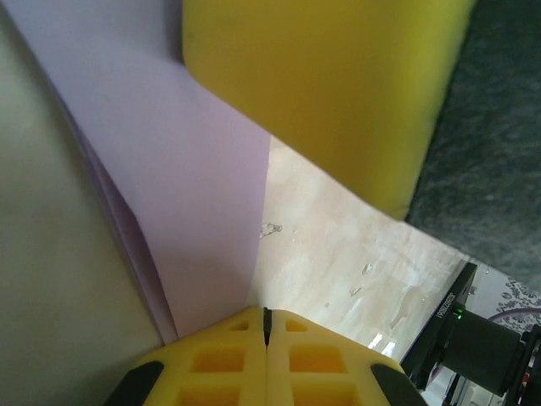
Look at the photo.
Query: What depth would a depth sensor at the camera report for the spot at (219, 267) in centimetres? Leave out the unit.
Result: 7.7
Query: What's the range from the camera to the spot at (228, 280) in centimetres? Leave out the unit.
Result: 8.0
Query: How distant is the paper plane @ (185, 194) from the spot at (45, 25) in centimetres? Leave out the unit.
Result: 3.3
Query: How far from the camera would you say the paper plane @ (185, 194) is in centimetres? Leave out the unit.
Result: 6.4
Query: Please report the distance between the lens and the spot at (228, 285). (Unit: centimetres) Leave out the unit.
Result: 8.1
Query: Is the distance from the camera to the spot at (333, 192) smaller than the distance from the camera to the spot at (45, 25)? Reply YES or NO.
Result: NO
